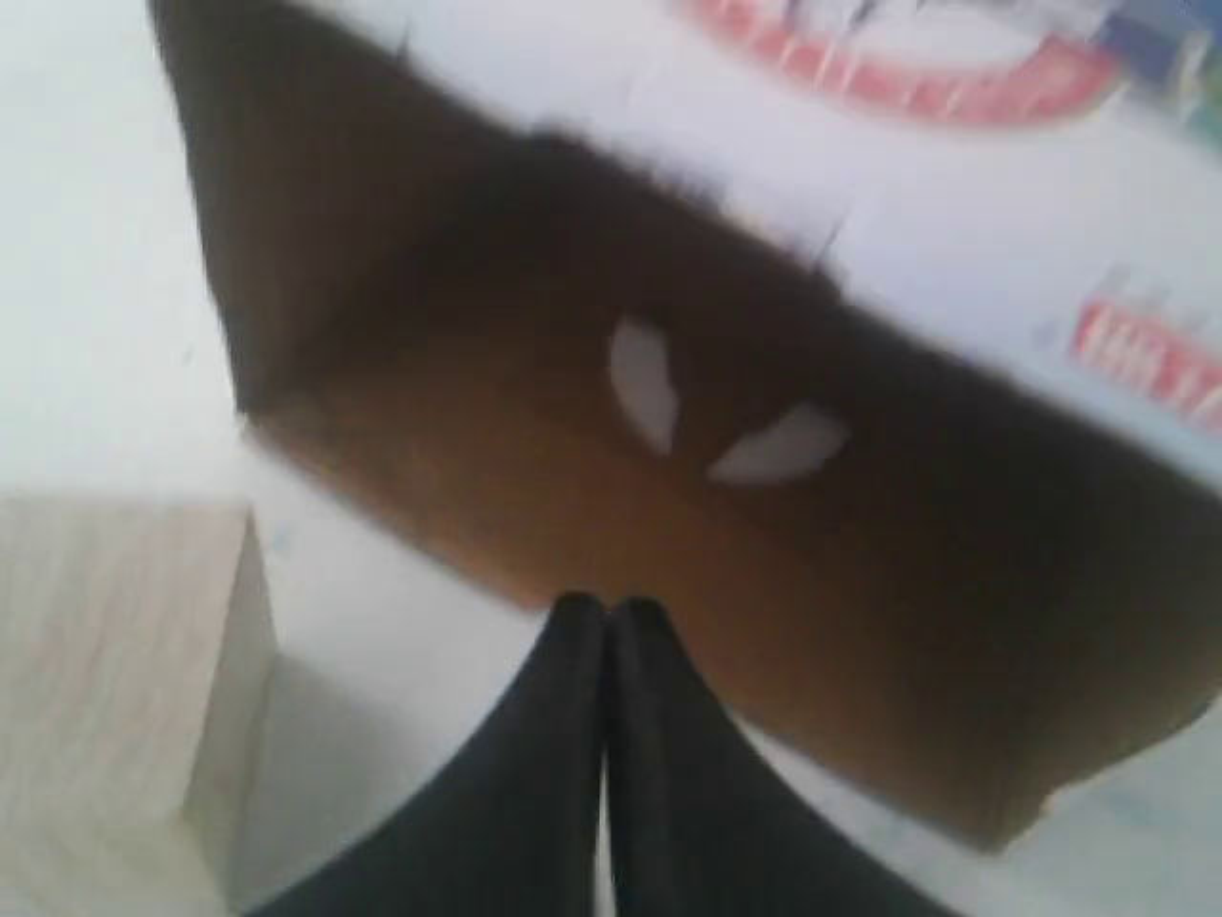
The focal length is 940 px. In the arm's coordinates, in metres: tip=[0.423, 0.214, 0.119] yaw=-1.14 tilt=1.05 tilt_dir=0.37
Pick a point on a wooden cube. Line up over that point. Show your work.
Wooden cube: at (138, 639)
Spot straight below the gripper: (536, 902)
Error right in the image ≈ -0.079 m
Error up in the image ≈ 0.027 m
Image right, in the arm's axes = (cos(yaw), sin(yaw)) = (cos(-1.14), sin(-1.14)) = (0.418, -0.909)
Image up, in the arm's axes = (-sin(yaw), cos(yaw)) = (0.909, 0.418)
Move = error right · image right + error up · image up = -0.079 · (0.418, -0.909) + 0.027 · (0.909, 0.418) = (-0.008, 0.083) m
Goal = tip + move = (0.423, 0.214) + (-0.008, 0.083) = (0.415, 0.297) m
Length of the move = √((-0.008)² + 0.083²) = 0.083 m
Lined up to begin with (within 0.02 m)? 0.083 ≥ 0.02, so no
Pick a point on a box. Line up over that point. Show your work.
Box: at (516, 335)
Spot straight below the gripper: (536, 902)
Error right in the image ≈ -0.016 m
Error up in the image ≈ 0.173 m
Image right, in the arm's axes = (cos(yaw), sin(yaw)) = (cos(-1.14), sin(-1.14)) = (0.418, -0.909)
Image up, in the arm's axes = (-sin(yaw), cos(yaw)) = (0.909, 0.418)
Move = error right · image right + error up · image up = -0.016 · (0.418, -0.909) + 0.173 · (0.909, 0.418) = (0.151, 0.087) m
Goal = tip + move = (0.423, 0.214) + (0.151, 0.087) = (0.574, 0.301) m
Length of the move = √(0.151² + 0.087²) = 0.174 m
Lined up to begin with (within 0.02 m)? 0.174 ≥ 0.02, so no
